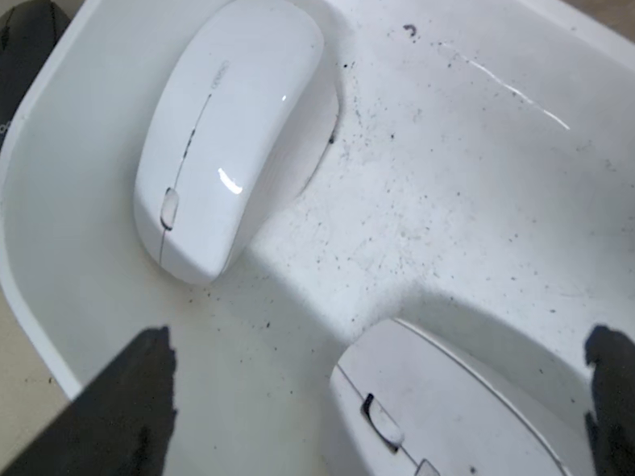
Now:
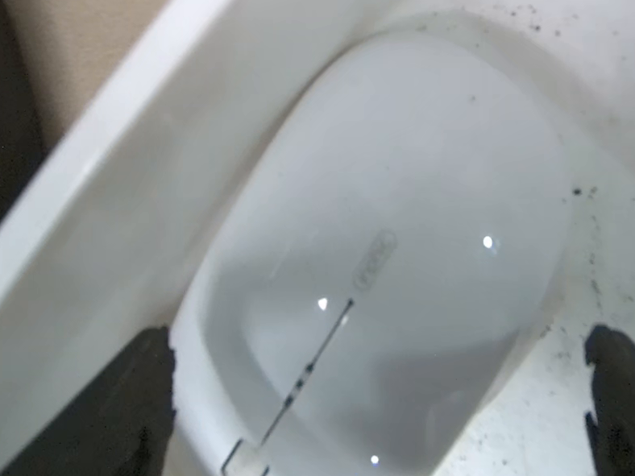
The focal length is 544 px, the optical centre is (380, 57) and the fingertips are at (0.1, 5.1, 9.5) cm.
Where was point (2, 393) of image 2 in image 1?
[50, 161]
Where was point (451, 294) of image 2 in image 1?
[253, 85]
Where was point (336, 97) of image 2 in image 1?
[219, 22]
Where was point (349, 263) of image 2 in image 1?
[209, 78]
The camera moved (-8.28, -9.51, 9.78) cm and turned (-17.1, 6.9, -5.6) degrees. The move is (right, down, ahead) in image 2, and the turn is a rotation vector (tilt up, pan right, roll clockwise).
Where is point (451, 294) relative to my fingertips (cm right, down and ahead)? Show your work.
In image 1: (253, 85)
Lens distortion: small
Without the rotation = (253, 85) rotated by (17.1, -6.9, 5.6) degrees = (182, -99)
Parallax in y = -99 - 294 = -393 px
Pixels from centre = -99 - 57 = -156 px
Depth = (focal length × move down - pixels from centre × move ahead) / parallax = (544 × (-9.51) - (-156) × 9.78) / (-393) = (-5173.44 - (-1525.68)) / (-393) = -3647.76 / (-393) = 9.3 cm
Right of the camera ≈ 1.2 cm
Down from the camera ≈ 3.8 cm
Offset = (right, down, depth) - fingertips = (1.2, 3.8, 9.3) - (0.1, 5.1, 9.5) = (1.1, -1.3, -0.2) cm
Between the fingers? maybe
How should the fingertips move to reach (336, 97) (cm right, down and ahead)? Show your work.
In image 1: (219, 22)
Lens distortion: small
Without the rotation = (219, 22) rotated by (17.1, -6.9, 5.6) degrees = (143, -177)
Parallax in y = -177 - 97 = -274 px
Pixels from centre = -177 - 57 = -234 px
Depth = (focal length × move down - pixels from centre × move ahead) / parallax = (544 × (-9.51) - (-234) × 9.78) / (-274) = (-5173.44 - (-2288.52)) / (-274) = -2884.92 / (-274) = 10.5 cm
Right of the camera = (x - centre x) × depth / focal length = (336 - 380) × 10.5 / 544 = -0.8 cm
Down from the camera = (y - centre y) × depth / focal length = (97 - 57) × 10.5 / 544 = 0.8 cm
Offset = (right, down, depth) - fingertips = (-0.8, 0.8, 10.5) - (0.1, 5.1, 9.5) = (-0.9, -4.3, 1.0) cm
Between the fingers? no
